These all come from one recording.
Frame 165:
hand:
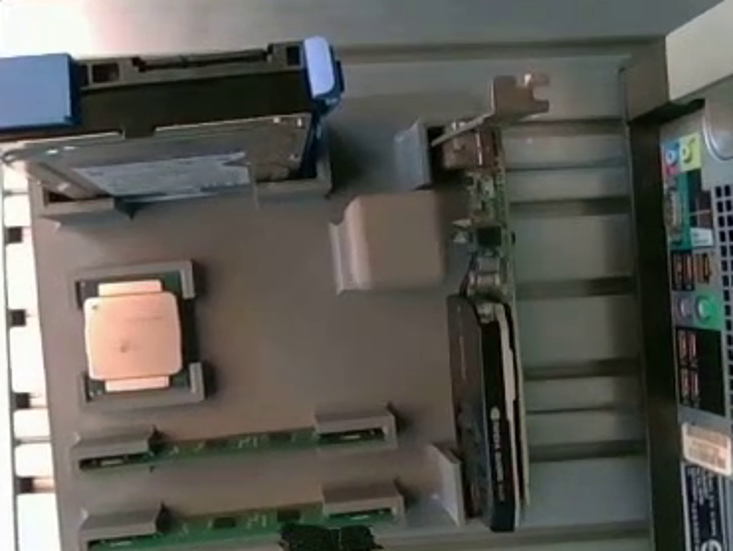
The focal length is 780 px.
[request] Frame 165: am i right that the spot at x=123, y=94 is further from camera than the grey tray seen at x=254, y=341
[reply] No.
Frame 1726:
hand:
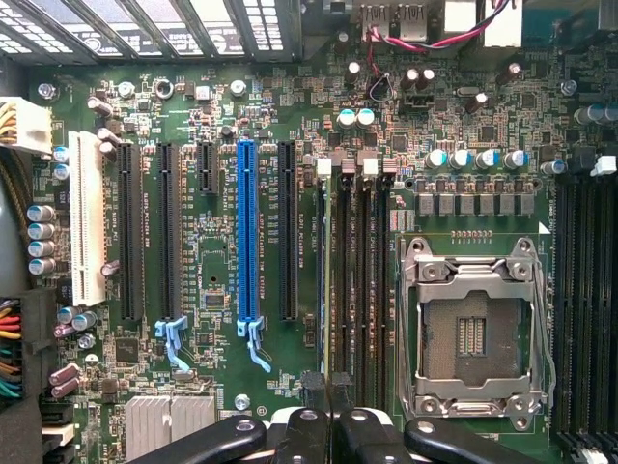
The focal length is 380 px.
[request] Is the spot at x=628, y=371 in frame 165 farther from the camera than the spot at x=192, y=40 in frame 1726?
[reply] Yes.
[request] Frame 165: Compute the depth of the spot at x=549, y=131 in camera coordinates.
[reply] Approx. 0.39 metres.
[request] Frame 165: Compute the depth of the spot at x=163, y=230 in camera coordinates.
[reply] Approx. 0.36 metres.
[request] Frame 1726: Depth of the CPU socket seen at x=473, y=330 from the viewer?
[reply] Approx. 0.20 metres.
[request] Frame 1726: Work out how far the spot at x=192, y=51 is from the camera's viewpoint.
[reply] Approx. 0.19 metres.
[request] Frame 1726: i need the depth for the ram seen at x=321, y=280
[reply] Approx. 0.20 metres.
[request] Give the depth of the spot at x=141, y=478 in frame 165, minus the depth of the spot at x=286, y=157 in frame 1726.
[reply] 0.17 metres.
